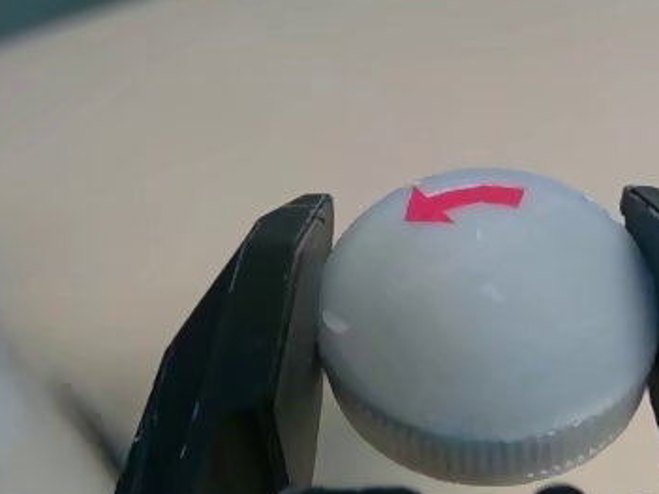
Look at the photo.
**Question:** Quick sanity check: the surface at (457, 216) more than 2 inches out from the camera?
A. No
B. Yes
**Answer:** B. Yes

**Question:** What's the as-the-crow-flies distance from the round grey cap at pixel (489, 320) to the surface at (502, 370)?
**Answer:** 0.3 inches

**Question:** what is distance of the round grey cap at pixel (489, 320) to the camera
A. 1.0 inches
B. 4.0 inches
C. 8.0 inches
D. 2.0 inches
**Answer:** B. 4.0 inches

